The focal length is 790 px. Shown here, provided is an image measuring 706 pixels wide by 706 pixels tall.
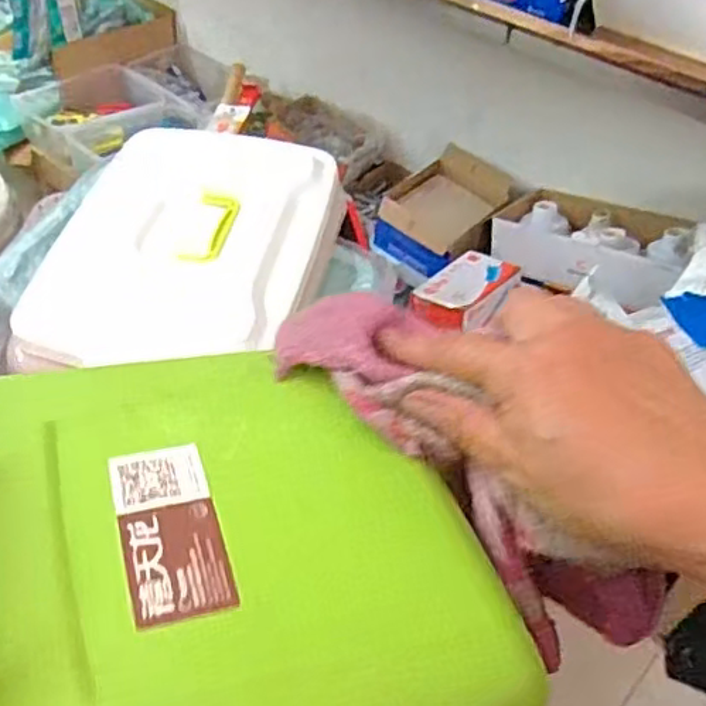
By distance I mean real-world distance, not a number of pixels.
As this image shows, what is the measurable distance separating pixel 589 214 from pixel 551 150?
14.6cm

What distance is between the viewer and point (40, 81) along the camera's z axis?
1701 millimetres

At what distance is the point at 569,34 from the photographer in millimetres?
875

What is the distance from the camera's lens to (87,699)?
247 millimetres

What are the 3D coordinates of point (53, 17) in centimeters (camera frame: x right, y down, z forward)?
(-60.9, -68.0, 159.5)

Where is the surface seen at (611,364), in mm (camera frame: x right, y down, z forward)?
(93, 4, 290)

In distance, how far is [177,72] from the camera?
177.7cm

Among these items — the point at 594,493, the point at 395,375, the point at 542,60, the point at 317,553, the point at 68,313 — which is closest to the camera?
the point at 594,493

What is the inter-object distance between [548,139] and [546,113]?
0.043 metres

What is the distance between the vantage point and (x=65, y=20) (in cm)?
161.4

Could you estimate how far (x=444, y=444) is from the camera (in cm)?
33.0

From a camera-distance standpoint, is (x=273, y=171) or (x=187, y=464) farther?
(x=273, y=171)

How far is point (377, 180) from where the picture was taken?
156.2cm

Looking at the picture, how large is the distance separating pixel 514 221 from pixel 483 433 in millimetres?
1030

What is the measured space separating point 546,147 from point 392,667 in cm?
122.8

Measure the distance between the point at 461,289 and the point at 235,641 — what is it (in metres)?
0.900

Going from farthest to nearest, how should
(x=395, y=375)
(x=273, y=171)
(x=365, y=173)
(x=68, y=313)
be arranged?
(x=365, y=173), (x=273, y=171), (x=68, y=313), (x=395, y=375)

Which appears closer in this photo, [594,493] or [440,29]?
[594,493]

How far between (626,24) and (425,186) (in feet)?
1.843

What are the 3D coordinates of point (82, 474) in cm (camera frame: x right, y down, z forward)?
(-10.8, 4.9, 31.2)

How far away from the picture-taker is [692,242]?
106.5 cm

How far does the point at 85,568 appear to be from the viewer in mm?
278
